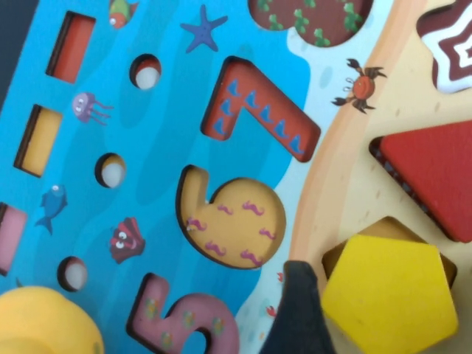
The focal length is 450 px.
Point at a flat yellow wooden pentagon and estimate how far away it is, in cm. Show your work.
Position in the image: (391, 291)
Endpoints: (324, 294), (450, 294)
Apparent span = 450 - 324 = 126 px
True span ≈ 2.8 cm
Distance from the camera = focal length * true span / apparent span = 450 * 2.8 / 126 = 10.0 cm
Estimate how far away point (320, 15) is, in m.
0.126
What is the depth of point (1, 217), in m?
0.151
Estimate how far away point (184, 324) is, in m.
0.131
